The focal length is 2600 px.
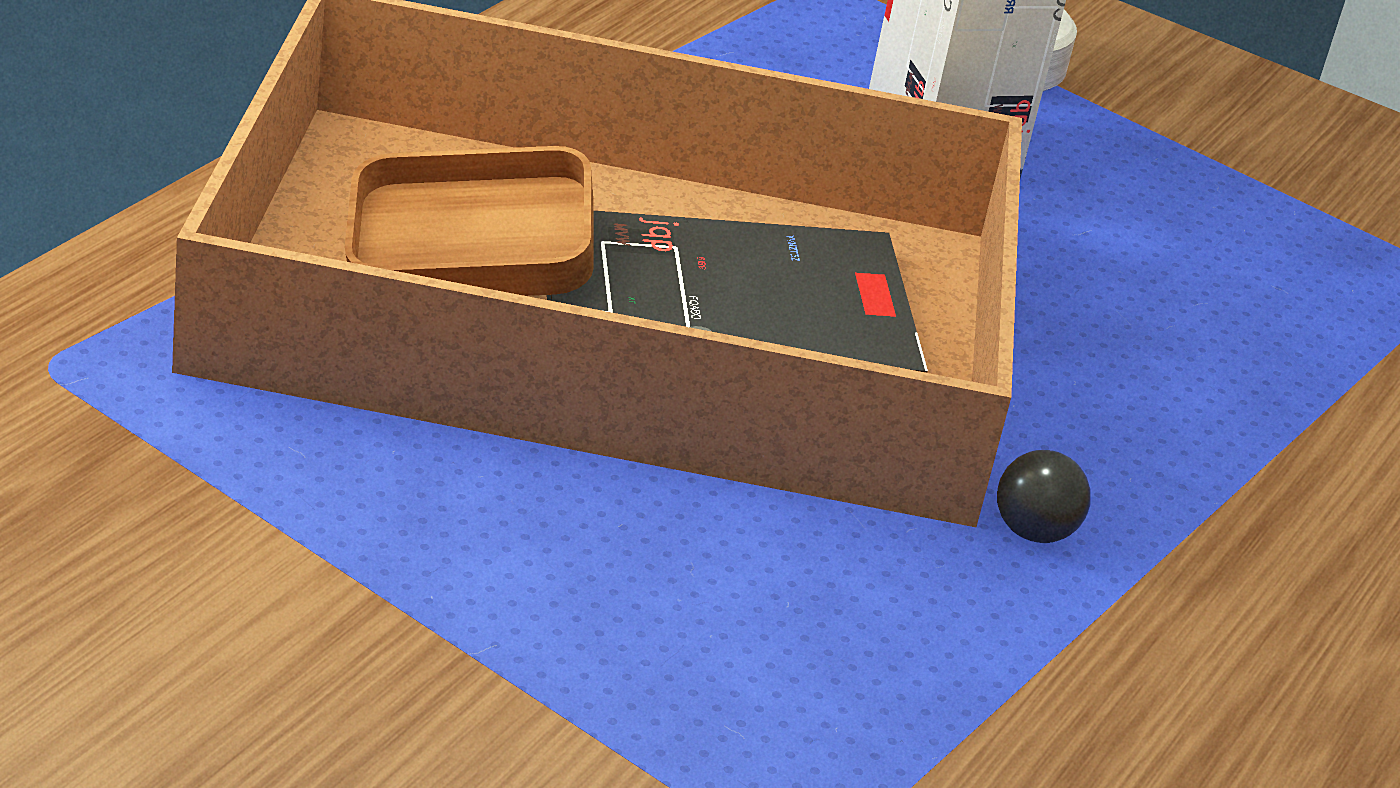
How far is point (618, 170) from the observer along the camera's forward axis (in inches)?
55.45

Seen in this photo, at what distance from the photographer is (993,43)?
4.572ft

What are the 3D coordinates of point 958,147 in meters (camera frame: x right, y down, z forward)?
(0.137, -0.131, 1.379)

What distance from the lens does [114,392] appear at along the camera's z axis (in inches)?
46.85

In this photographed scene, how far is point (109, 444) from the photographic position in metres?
1.16

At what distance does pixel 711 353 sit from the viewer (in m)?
1.17

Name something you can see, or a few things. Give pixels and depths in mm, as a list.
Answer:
- ball [1043, 496]: 1173 mm

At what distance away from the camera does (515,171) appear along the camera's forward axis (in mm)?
1330

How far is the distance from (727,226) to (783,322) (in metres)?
0.09

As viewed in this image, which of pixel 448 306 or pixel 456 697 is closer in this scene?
pixel 456 697

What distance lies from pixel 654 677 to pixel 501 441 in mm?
167

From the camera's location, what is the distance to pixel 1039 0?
4.545 ft

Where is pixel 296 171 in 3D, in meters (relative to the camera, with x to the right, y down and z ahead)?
(-0.211, -0.116, 1.360)

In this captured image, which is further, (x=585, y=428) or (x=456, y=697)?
(x=585, y=428)

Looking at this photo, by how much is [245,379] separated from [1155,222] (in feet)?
1.76

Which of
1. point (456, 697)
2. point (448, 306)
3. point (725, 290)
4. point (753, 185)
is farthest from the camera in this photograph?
point (753, 185)

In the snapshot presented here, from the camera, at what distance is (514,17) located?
153.9 cm

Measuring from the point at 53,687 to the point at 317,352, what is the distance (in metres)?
0.23
